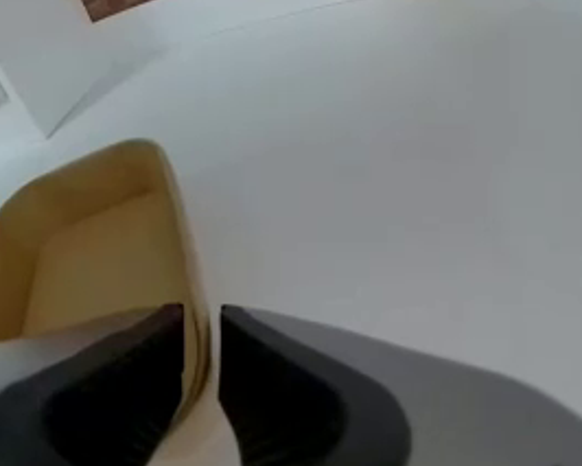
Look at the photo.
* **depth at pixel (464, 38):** 28.8 centimetres
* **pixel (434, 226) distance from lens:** 17.7 centimetres
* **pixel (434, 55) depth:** 27.7 centimetres
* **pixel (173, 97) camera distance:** 31.3 centimetres
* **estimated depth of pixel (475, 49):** 27.2 centimetres
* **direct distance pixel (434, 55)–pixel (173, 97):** 26.4 centimetres
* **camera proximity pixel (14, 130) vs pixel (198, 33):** pixel (14, 130)
